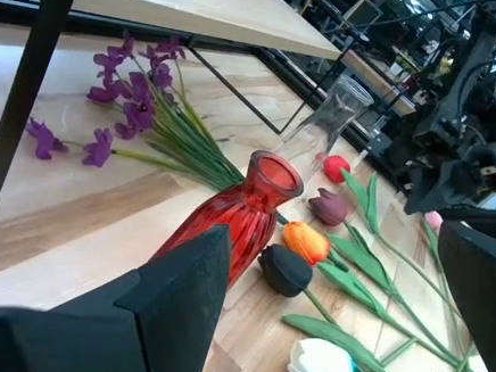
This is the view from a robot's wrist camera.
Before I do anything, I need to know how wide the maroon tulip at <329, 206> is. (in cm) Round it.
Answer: Somewhere near 4 cm.
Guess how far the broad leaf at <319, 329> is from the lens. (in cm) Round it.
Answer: I'd estimate 30 cm.
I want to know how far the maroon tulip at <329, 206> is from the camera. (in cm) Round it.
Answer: That's 42 cm.
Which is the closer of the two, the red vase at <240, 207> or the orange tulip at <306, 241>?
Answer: The red vase is closer.
